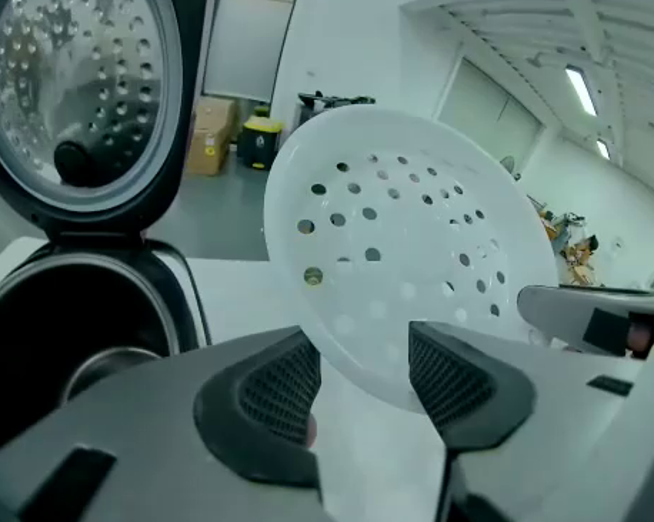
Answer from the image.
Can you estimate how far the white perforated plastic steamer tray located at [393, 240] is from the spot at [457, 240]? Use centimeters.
It's about 4.8 centimeters.
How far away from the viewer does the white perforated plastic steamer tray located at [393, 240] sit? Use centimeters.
I'd say 12.9 centimeters.
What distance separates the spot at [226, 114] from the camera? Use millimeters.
Looks like 1938 millimeters.
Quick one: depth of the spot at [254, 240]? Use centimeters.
164.3 centimeters from the camera.
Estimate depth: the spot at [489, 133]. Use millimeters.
Maybe 2900 millimeters.
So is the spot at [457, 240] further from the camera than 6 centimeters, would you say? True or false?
True.
